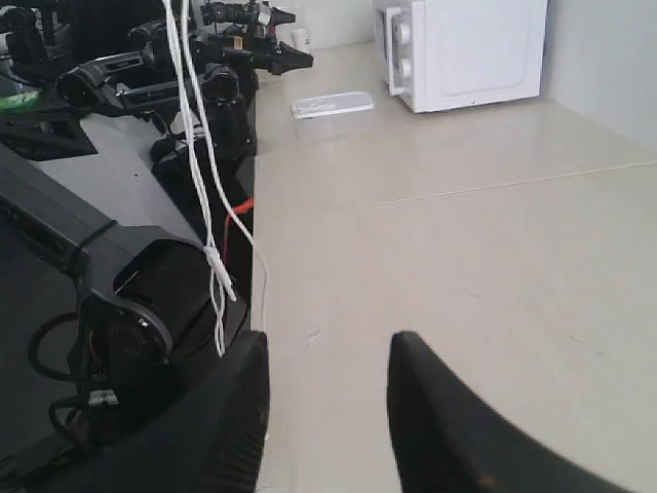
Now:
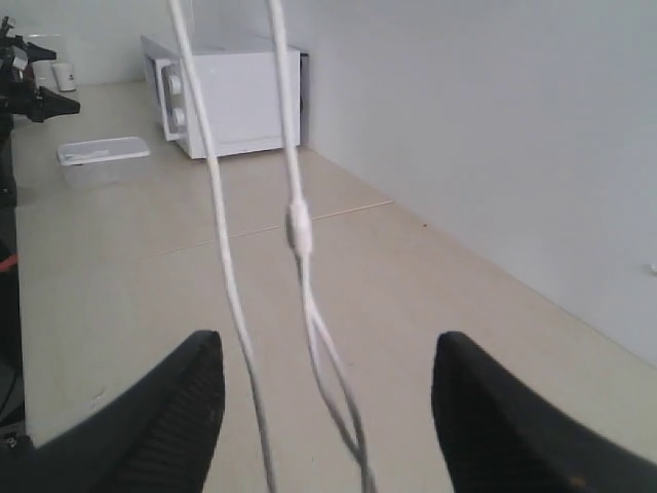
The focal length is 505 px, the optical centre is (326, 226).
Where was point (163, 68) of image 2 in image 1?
[393, 17]
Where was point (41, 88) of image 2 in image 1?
[281, 43]
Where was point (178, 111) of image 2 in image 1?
[404, 62]
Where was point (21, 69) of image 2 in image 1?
[264, 24]
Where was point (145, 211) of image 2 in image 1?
[365, 163]
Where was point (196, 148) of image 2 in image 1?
[420, 100]
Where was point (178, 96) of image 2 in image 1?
[406, 45]
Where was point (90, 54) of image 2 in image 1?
[326, 18]
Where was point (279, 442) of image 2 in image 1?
hidden
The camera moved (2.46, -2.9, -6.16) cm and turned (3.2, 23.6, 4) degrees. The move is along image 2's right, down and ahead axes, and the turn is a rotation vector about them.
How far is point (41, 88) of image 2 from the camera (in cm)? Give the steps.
Same point in image 1: (281, 43)
Lens distortion: small
Without the rotation = (281, 43) rotated by (-3.2, -23.6, -4) degrees = (39, 64)
Parallax in y = 64 - 88 = -24 px
Pixels from centre = 64 - 226 = -162 px
Depth = (focal length * move down - pixels from centre * move ahead) / parallax = (505 * (-2.9) - (-162) * (-6.16)) / (-24) = (-1464.5 - 997.92) / (-24) = -2462.42 / (-24) = 102.6 cm
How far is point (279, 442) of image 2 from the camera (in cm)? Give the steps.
Same point in image 1: hidden, so can't triangulate
Depth by eye ≈ 54.1 cm
